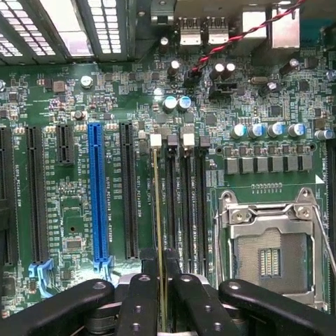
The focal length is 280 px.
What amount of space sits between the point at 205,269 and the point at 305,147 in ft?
0.36

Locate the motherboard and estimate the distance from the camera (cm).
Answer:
[73,213], 18.3 cm

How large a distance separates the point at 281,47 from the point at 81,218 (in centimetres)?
16.6

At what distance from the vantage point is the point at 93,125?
6.86 inches

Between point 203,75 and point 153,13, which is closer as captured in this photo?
point 153,13

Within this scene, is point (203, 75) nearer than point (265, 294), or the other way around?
point (265, 294)

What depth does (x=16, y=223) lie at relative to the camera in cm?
17.7

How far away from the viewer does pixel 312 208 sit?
0.651 ft

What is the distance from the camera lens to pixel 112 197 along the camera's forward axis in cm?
18.6

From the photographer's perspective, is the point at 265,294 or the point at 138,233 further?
the point at 138,233

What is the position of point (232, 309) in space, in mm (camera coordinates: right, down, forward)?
(22, 49, 96)

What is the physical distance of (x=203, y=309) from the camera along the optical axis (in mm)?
85

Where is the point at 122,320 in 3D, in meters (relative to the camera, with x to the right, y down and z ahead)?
(-0.013, 0.043, 0.075)

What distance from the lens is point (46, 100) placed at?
180 millimetres

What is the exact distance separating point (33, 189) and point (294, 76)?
0.20m

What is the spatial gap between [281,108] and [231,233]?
0.09 metres

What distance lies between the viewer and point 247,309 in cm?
9.5

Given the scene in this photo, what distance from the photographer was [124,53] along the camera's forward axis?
17.6 cm
